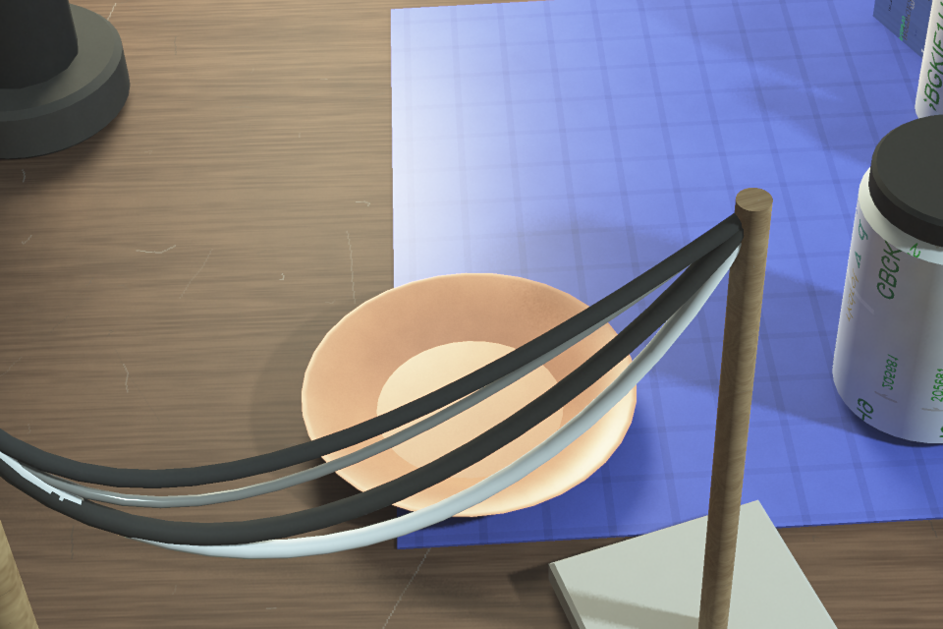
depth from camera for the plate @ (441,349)
Give it in centimeters.
Approximately 88.8 cm.
farther from camera: the spot at pixel (91,548) than the spot at pixel (710,66)? (Y/N)
N.
How much distance separates the camera from the spot at pixel (573,521) in centimeters?
Approximately 80.9 cm.
I need to know which is nearer the camera, the spot at pixel (401,294) or the spot at pixel (50,627).
The spot at pixel (50,627).
The spot at pixel (933,353) closer than 200 cm to the lens? (Y/N)
Y.
